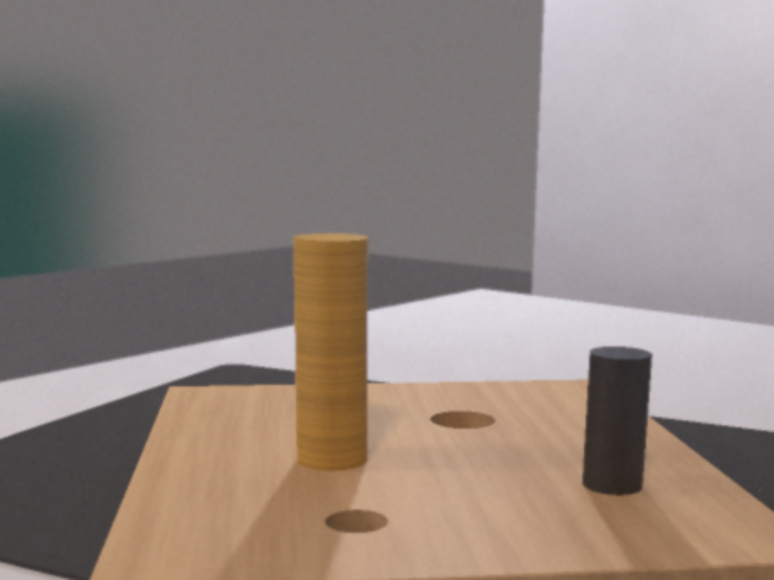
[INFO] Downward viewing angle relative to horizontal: 9 deg
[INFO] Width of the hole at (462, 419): 2.3 cm
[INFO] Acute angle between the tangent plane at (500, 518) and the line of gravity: 90 deg
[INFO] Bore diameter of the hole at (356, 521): 1.6 cm
